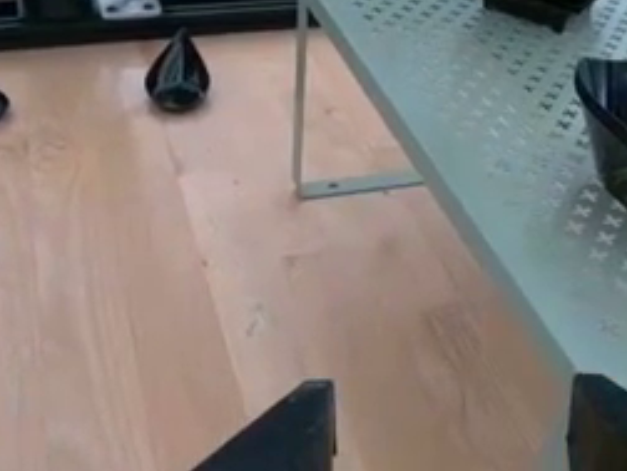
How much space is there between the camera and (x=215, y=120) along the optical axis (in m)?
0.619

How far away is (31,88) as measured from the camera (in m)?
0.644

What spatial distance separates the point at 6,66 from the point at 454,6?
404 millimetres

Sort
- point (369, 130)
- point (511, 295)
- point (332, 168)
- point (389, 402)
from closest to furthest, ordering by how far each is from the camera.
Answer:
1. point (511, 295)
2. point (389, 402)
3. point (332, 168)
4. point (369, 130)

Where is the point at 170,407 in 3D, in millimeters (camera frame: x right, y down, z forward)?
(-70, 86, 402)

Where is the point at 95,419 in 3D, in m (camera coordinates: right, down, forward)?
(-0.105, 0.090, 0.394)

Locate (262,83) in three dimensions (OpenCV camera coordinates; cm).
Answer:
(-4.0, -12.3, 66.7)

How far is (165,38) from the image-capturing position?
720 mm

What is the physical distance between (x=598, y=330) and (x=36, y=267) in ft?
1.134

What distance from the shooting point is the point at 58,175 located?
0.556 meters

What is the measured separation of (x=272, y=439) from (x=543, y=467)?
0.195m

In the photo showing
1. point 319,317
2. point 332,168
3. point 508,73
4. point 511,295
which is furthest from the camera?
point 332,168

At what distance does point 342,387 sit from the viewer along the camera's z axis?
16.36 inches

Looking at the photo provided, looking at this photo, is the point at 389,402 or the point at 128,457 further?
the point at 389,402

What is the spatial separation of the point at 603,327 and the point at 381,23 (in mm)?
215

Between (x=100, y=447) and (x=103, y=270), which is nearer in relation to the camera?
(x=100, y=447)

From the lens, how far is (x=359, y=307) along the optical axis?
18.25 inches

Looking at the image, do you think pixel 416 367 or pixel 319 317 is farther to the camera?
pixel 319 317

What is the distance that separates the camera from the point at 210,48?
0.711 meters

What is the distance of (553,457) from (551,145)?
0.430 feet

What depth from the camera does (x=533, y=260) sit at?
0.264m

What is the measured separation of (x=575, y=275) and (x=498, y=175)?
58 mm

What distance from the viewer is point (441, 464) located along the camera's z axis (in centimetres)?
37.9
